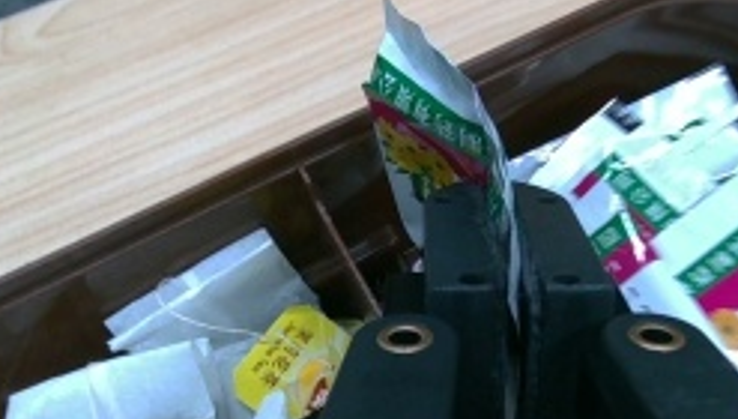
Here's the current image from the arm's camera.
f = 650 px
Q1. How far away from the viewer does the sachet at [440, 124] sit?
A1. 0.116 metres

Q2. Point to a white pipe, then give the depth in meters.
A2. white pipe not visible

